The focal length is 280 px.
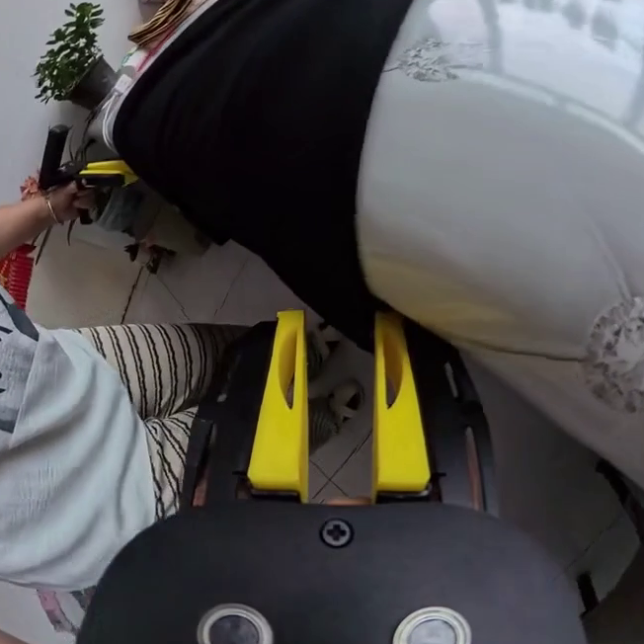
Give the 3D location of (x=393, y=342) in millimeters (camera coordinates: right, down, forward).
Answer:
(25, 7, 96)

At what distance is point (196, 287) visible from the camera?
3.479 feet

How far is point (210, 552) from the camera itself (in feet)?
0.132

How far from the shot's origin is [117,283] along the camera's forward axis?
4.231 feet

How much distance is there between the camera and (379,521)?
4.6cm

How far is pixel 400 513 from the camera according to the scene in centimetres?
4.6

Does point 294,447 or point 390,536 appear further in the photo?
point 294,447

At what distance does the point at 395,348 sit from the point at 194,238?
108.4 cm

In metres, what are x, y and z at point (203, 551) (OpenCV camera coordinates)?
(-0.023, 0.044, 0.040)

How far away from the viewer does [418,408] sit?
7.4 centimetres

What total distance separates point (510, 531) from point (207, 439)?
0.077 m

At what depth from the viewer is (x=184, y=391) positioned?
0.406 metres

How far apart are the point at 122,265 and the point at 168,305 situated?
1.564ft

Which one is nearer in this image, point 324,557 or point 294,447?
point 324,557

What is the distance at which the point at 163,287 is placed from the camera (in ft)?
3.875

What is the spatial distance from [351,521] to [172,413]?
0.427 m

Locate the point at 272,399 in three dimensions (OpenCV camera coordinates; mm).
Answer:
(-14, 22, 78)

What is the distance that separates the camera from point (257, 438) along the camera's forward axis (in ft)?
0.226

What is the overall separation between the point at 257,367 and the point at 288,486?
4.0 centimetres
